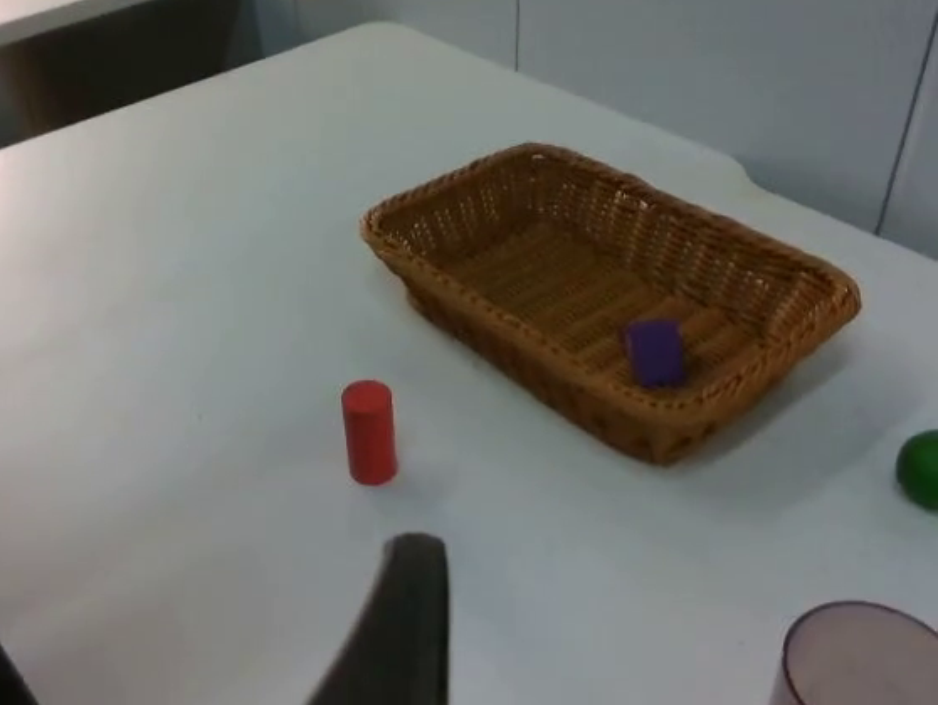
direct distance the translucent mauve cup seen at (854, 653)–the basket seen at (537, 249): 41.9 cm
the basket longest visible dimension: 29.8 cm
camera range to the translucent mauve cup: 42.5 cm
